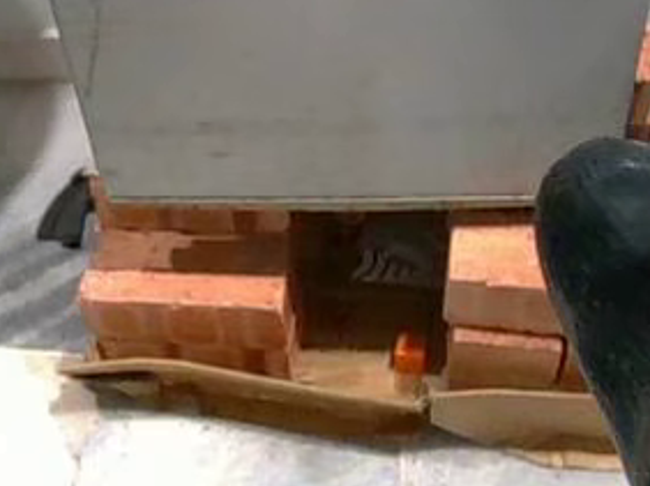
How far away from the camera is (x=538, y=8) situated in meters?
0.677

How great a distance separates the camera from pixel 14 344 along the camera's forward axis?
39.36 inches

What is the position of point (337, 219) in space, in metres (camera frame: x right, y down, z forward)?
(0.012, -0.026, 1.068)

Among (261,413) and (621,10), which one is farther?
(261,413)

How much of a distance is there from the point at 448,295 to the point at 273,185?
0.581 feet

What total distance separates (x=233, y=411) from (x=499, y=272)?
299 millimetres

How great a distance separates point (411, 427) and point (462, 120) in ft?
1.003

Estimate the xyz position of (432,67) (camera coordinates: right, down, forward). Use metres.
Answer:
(0.081, -0.135, 0.729)

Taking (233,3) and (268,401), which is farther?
(268,401)

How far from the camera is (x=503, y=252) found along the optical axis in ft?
2.691

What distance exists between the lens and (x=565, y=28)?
27.17 inches

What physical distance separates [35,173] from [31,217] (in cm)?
8.2

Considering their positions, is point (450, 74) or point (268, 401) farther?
point (268, 401)

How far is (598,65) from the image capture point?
0.713 meters

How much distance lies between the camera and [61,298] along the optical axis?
1043 millimetres

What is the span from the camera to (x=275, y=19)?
70.4 cm

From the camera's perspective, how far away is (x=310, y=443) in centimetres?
90.7

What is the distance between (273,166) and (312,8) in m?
0.169

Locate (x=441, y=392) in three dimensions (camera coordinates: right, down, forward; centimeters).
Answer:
(10.0, 13.2, 86.7)

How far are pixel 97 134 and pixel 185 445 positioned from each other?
1.033 ft

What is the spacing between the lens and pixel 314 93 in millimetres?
753
